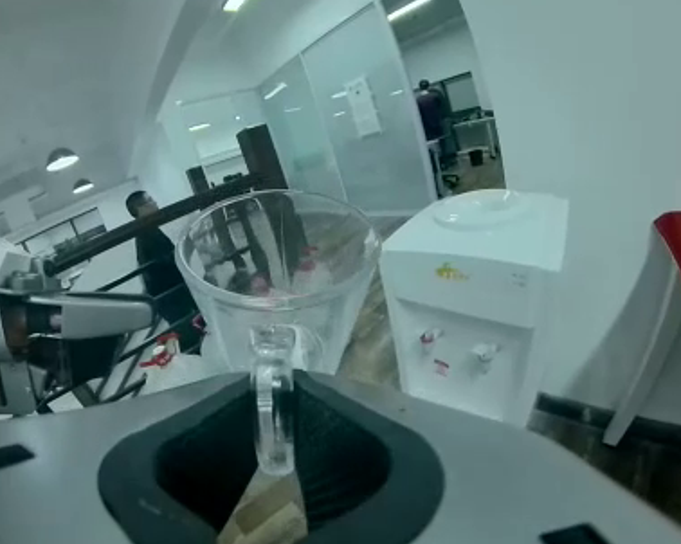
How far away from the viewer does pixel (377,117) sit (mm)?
around 2786mm
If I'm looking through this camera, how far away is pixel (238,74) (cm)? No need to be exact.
around 313cm
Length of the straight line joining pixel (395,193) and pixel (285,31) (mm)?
around 2481mm
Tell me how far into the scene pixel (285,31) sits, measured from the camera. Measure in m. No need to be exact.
around 2.58m
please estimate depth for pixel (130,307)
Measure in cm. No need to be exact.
around 17cm
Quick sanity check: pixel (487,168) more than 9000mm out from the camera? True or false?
false
